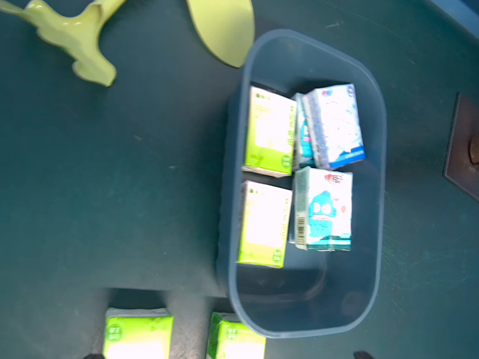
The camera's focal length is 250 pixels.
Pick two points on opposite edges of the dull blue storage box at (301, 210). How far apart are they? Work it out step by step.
Actual span ≈ 23.8 cm
Edge pixels: (293, 337), (314, 40)
Span in pixels = √((314 - 293)² + (337 - 40)²) = 298 px
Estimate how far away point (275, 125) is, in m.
0.24
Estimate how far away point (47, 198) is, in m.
0.20
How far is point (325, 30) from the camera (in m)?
0.30
